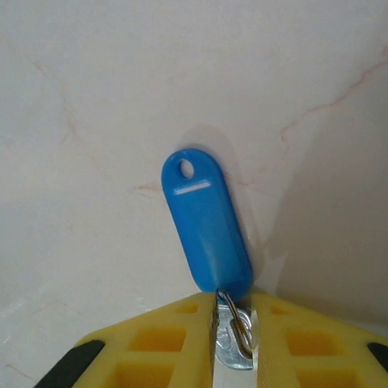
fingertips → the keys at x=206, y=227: 2.5 centimeters
